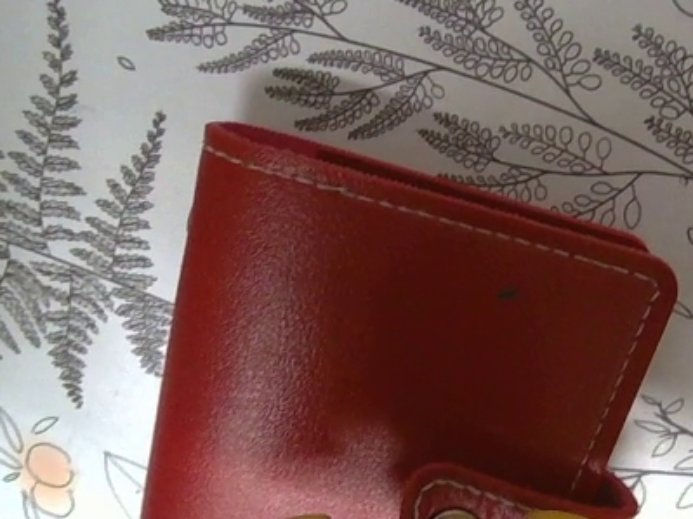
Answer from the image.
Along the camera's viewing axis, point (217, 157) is 9.8 cm out.
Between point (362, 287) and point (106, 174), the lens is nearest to point (362, 287).
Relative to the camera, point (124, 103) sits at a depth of 12.4 cm.
